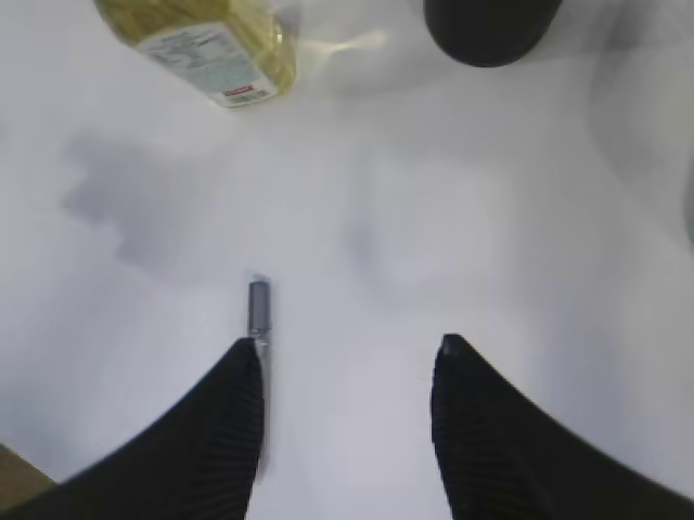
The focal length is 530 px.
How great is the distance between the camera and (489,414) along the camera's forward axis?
85 millimetres

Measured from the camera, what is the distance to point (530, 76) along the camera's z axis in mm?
331

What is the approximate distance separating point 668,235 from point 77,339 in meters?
0.390

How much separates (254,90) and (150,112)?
3.57 inches

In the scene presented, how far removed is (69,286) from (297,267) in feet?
0.538

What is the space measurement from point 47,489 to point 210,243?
211 millimetres

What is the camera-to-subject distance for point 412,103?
0.342 m

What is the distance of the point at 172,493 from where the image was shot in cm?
6.5

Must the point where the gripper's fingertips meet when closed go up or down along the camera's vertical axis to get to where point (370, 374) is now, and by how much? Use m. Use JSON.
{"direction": "down", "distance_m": 0.062}

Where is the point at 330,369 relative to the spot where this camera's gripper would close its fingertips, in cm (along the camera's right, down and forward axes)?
(-1.2, 6.0, 22.7)

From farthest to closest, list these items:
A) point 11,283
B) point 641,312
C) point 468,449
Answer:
1. point 11,283
2. point 641,312
3. point 468,449

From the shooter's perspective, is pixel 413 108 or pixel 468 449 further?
pixel 413 108

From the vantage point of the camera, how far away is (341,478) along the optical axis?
34.7cm

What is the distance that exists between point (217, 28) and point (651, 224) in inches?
10.49

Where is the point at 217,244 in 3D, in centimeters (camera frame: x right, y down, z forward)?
(-8.9, 0.3, 36.0)

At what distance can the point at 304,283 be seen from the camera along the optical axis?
35.1 centimetres

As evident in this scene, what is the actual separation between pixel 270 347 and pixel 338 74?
185 mm

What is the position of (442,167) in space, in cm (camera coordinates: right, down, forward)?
(5.9, -4.6, 33.8)

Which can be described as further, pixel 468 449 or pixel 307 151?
pixel 307 151

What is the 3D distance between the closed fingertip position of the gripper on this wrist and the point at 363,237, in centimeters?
22.6

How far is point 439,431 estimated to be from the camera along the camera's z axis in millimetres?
112

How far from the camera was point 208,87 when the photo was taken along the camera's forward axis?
11.90 inches

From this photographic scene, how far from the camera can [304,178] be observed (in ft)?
1.153

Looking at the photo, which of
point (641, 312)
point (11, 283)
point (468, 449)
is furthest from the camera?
point (11, 283)

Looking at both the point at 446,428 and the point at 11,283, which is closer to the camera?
the point at 446,428

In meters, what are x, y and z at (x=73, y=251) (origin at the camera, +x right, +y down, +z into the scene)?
(-0.194, 0.009, 0.376)

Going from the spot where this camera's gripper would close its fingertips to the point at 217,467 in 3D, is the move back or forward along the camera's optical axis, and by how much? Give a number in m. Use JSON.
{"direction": "back", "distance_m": 0.038}
